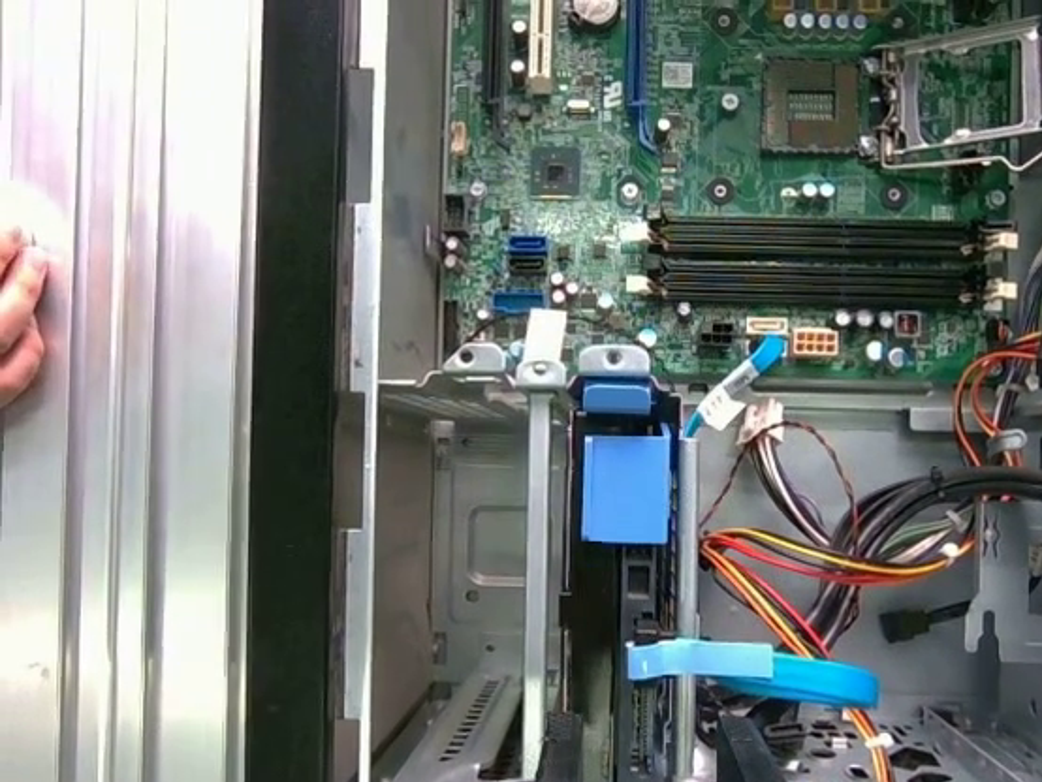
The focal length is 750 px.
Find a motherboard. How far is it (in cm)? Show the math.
Location: (670, 179)
Edge pixels: (444, 192), (1007, 192)
Apparent size = 1007 - 444 = 563 px
True size ≈ 24.1 cm
Depth = focal length * true size / apparent size = 750 * 24.1 / 563 = 32.1 cm
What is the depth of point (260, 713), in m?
0.166
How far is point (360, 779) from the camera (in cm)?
17.2
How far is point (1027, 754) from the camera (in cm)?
29.1
